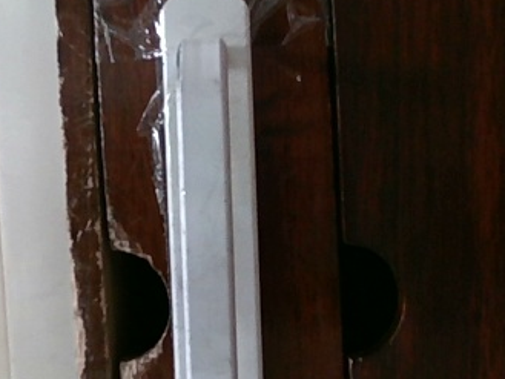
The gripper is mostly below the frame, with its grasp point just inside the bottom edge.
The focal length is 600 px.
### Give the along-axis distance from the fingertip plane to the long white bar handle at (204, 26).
2.0 in

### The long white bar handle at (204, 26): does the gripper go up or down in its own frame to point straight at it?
up

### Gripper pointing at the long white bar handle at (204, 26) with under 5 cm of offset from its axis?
no

